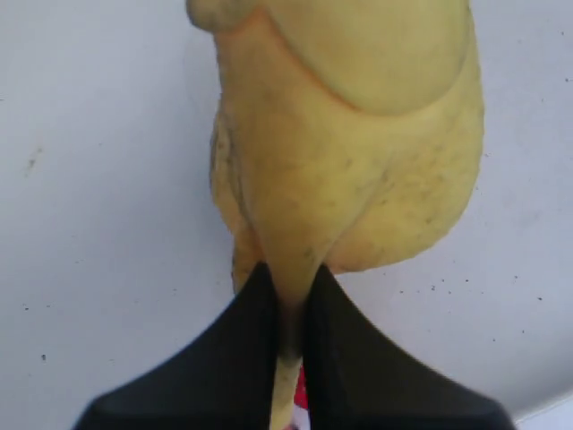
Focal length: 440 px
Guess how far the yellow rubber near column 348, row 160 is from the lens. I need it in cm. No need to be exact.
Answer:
9 cm.
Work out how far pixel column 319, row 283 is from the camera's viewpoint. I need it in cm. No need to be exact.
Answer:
10 cm.
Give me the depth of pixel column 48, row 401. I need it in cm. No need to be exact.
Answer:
24 cm.
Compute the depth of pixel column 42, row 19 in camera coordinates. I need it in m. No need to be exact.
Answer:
0.29 m.
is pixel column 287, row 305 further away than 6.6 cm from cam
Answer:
Yes.
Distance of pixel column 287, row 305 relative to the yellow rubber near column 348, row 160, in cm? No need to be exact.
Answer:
3 cm.
